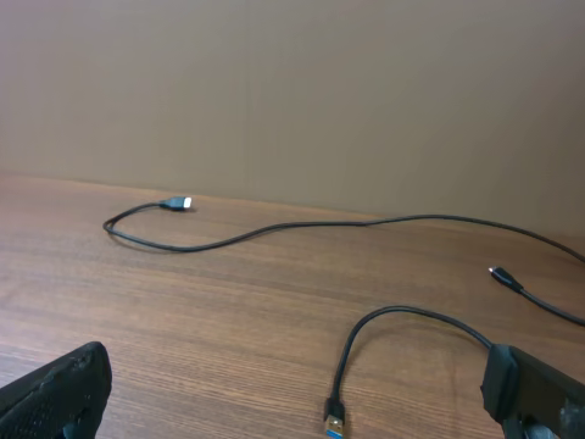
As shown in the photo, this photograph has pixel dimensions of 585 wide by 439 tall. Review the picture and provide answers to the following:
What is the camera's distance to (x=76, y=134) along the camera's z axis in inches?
27.14

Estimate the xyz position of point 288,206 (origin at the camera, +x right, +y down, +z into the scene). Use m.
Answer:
(-0.006, -0.021, 0.643)

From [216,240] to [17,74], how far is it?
0.463 meters

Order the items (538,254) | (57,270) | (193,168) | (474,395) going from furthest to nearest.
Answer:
(193,168)
(538,254)
(57,270)
(474,395)

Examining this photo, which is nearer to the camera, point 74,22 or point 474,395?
point 474,395

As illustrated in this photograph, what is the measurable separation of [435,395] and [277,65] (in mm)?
463

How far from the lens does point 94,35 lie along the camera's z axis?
0.605 m

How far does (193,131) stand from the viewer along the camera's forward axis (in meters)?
0.639

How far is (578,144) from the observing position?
52.3 cm

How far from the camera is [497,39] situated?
49.2 cm

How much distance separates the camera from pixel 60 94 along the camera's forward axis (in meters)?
0.662

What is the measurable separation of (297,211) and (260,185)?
0.081 meters

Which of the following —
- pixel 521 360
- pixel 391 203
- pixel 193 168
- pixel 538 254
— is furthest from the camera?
pixel 193 168

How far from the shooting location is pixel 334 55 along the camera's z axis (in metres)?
0.543

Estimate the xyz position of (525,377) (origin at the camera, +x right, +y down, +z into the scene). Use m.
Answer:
(0.048, 0.033, 0.080)

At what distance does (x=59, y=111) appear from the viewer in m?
0.677

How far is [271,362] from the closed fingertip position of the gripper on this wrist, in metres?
0.264

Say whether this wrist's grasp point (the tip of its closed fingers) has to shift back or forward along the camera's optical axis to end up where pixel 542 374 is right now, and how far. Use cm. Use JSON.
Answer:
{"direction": "back", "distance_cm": 2.0}

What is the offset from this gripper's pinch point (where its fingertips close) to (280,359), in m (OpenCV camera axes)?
(-0.012, 0.088, 0.252)

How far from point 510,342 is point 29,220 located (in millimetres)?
634

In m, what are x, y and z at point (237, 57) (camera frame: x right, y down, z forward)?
(-0.080, -0.234, 0.574)

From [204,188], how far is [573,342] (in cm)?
54.9

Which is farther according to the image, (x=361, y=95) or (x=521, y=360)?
(x=361, y=95)

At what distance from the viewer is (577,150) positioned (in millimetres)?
526

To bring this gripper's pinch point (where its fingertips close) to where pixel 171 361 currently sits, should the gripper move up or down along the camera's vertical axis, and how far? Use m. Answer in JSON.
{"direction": "down", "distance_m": 0.088}

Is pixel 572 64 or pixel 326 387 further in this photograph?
pixel 572 64
